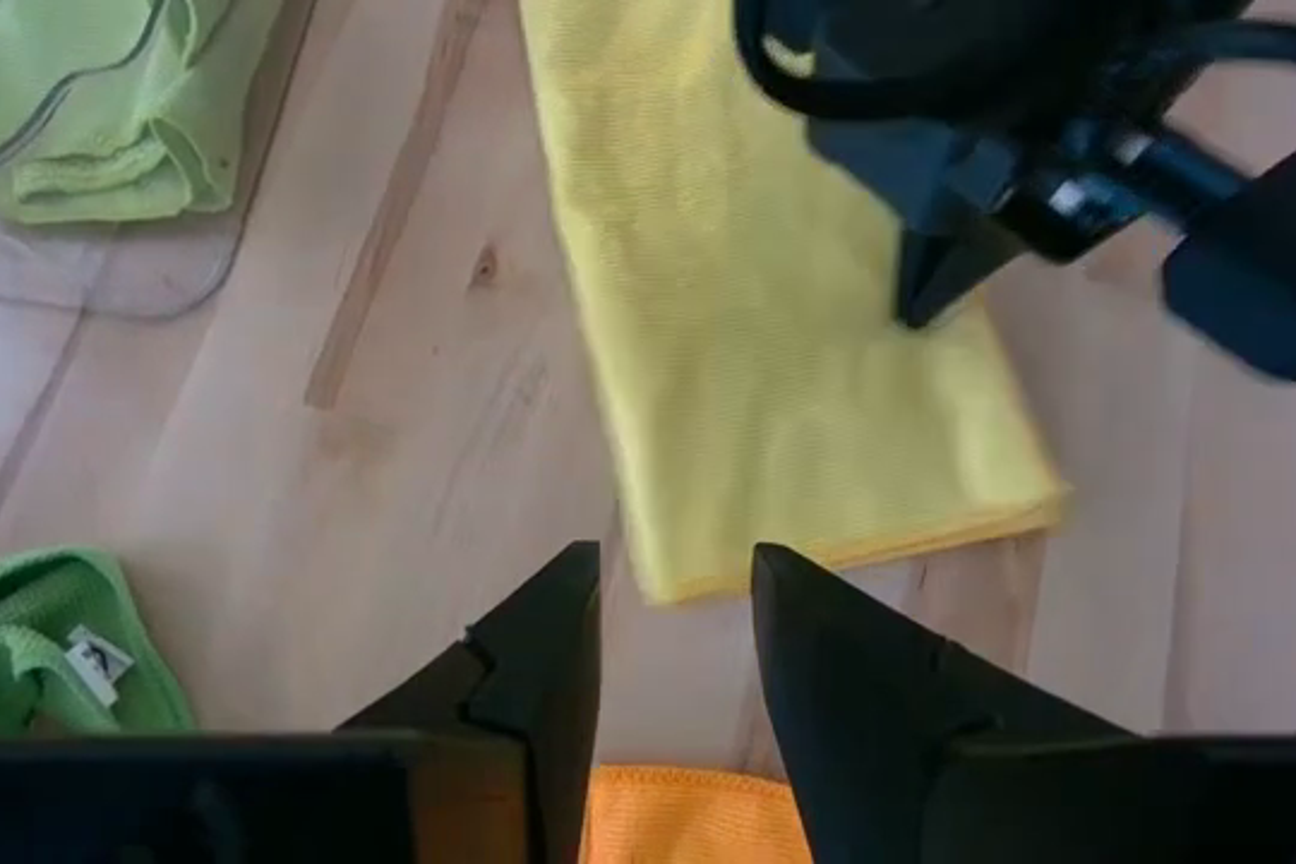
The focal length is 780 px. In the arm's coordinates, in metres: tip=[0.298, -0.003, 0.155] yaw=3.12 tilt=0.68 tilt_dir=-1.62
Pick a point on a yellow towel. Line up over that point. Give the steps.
Yellow towel: at (822, 433)
Spot straight below the gripper: (631, 649)
Offset right in the image ≈ 0.066 m
Offset up in the image ≈ 0.072 m
Image right, in the arm's axes = (cos(yaw), sin(yaw)) = (cos(3.12), sin(3.12)) = (-1.000, 0.022)
Image up, in the arm's axes = (-sin(yaw), cos(yaw)) = (-0.022, -1.000)
Move = offset right × image right + offset up × image up = 0.066 × (-1.000, 0.022) + 0.072 × (-0.022, -1.000) = (-0.068, -0.071) m
Target = tip + move = (0.298, -0.003) + (-0.068, -0.071) = (0.230, -0.074) m
Distance to move = √((-0.068)² + (-0.071)²) = 0.098 m
Lined up to begin with (within 0.02 m)? 0.098 ≥ 0.02, so no
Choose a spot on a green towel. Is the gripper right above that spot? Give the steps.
Green towel: at (133, 157)
Spot straight below the gripper: (631, 649)
Offset right in the image ≈ -0.179 m
Offset up in the image ≈ 0.168 m
Image right, in the arm's axes = (cos(yaw), sin(yaw)) = (cos(3.12), sin(3.12)) = (-1.000, 0.022)
Image up, in the arm's axes = (-sin(yaw), cos(yaw)) = (-0.022, -1.000)
Move = offset right × image right + offset up × image up = -0.179 × (-1.000, 0.022) + 0.168 × (-0.022, -1.000) = (0.175, -0.172) m
Target = tip + move = (0.298, -0.003) + (0.175, -0.172) = (0.473, -0.175) m
Distance to move = √(0.175² + (-0.172)²) = 0.245 m
Lined up (within 0.02 m)? 0.245 ≥ 0.02, so no
